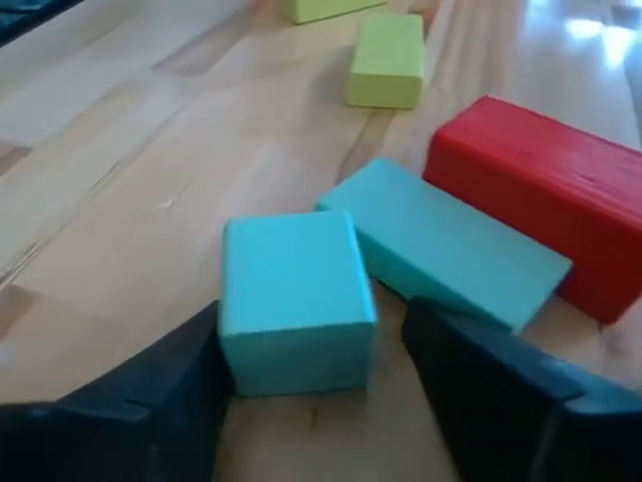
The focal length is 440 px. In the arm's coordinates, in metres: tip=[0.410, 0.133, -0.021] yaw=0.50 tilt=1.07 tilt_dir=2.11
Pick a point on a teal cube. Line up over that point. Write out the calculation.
Teal cube: pixel (297, 307)
Where the gripper would land: (331, 315)
Gap right in the picture ~ -0.006 m
Gap up in the picture ~ -0.016 m
Picture right, in the arm's axes = (cos(yaw), sin(yaw)) = (cos(0.50), sin(0.50)) = (0.878, 0.479)
Picture up, in the arm's axes = (-sin(yaw), cos(yaw)) = (-0.479, 0.878)
Move = gap right * picture right + gap up * picture up = -0.006 * (0.878, 0.479) + (-0.016) * (-0.479, 0.878) = (0.002, -0.017) m
New position = tip + move = (0.410, 0.133) + (0.002, -0.017) = (0.412, 0.116) m
Distance to move = sqrt(0.002**2 + (-0.017)**2) = 0.017 m
Already lined up (within 0.02 m)? 0.017 < 0.02, so yes
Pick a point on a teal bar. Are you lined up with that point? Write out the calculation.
Teal bar: pixel (443, 261)
Where the gripper would land: (331, 315)
Gap right in the picture ~ 0.025 m
Gap up in the picture ~ 0.002 m
Picture right, in the arm's axes = (cos(yaw), sin(yaw)) = (cos(0.50), sin(0.50)) = (0.878, 0.479)
Picture up, in the arm's axes = (-sin(yaw), cos(yaw)) = (-0.479, 0.878)
Move = gap right * picture right + gap up * picture up = 0.025 * (0.878, 0.479) + 0.002 * (-0.479, 0.878) = (0.021, 0.014) m
New position = tip + move = (0.410, 0.133) + (0.021, 0.014) = (0.431, 0.147) m
Distance to move = sqrt(0.021**2 + 0.014**2) = 0.025 m
Lined up (within 0.02 m)? 0.025 >= 0.02, so no
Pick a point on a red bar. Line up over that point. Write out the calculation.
Red bar: pixel (566, 202)
Where the gripper would land: (331, 315)
Gap right in the picture ~ 0.050 m
Gap up in the picture ~ 0.009 m
Picture right, in the arm's axes = (cos(yaw), sin(yaw)) = (cos(0.50), sin(0.50)) = (0.878, 0.479)
Picture up, in the arm's axes = (-sin(yaw), cos(yaw)) = (-0.479, 0.878)
Move = gap right * picture right + gap up * picture up = 0.050 * (0.878, 0.479) + 0.009 * (-0.479, 0.878) = (0.040, 0.032) m
New position = tip + move = (0.410, 0.133) + (0.040, 0.032) = (0.450, 0.165) m
Distance to move = sqrt(0.040**2 + 0.032**2) = 0.051 m
Already lined up (within 0.02 m)? 0.051 >= 0.02, so no
